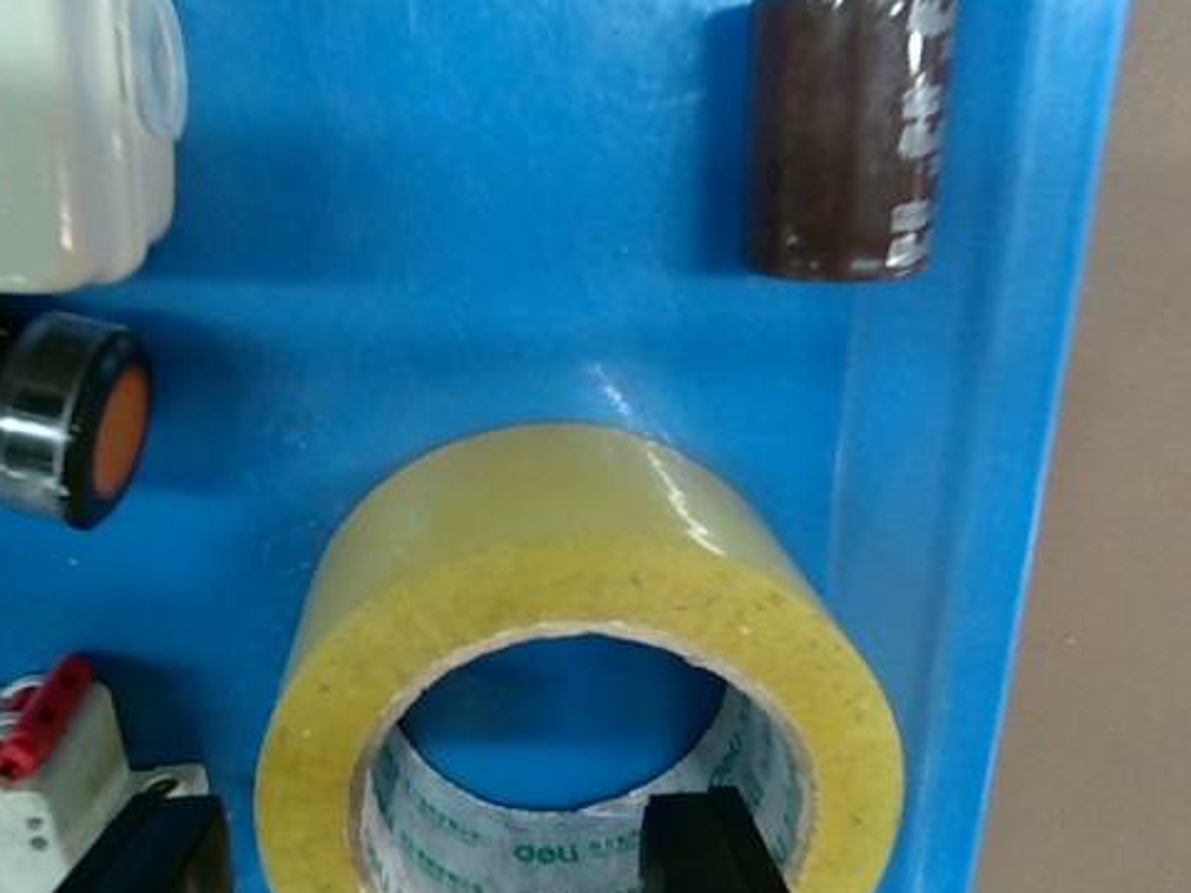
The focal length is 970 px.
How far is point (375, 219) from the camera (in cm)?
16.8
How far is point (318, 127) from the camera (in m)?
0.162
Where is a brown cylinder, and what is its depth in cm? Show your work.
Pixel: (849, 127)
Opposite edges: (751, 124), (945, 132)
Size in the image = sqrt((945 - 751)**2 + (132 - 124)**2) = 194 px
Real size ~ 2.9 cm
Depth = focal length * real size / size in the image = 970 * 2.9 / 194 = 14.5 cm
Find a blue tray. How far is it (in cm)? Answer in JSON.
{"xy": [440, 202], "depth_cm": 16.8}
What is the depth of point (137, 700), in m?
0.204
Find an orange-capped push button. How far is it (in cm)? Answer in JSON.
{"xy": [31, 410], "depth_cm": 14.5}
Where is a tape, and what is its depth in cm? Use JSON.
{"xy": [440, 596], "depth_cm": 14.4}
